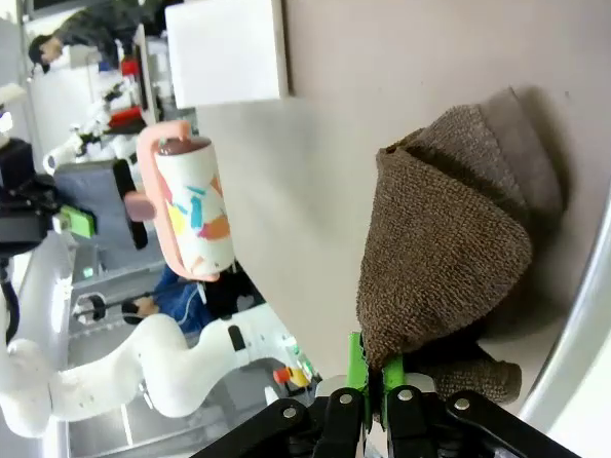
Need the farther of the spot at (32, 276) and the cloth near (450, 256) from the camera.
The spot at (32, 276).
Report the depth value at the spot at (21, 115).
3635mm, roughly.
Is the distance from the camera to the spot at (564, 370) greater than the distance to the spot at (5, 45)? Answer yes or no.
no
How far does the camera sit from the spot at (517, 28)?
Estimated at 124mm.
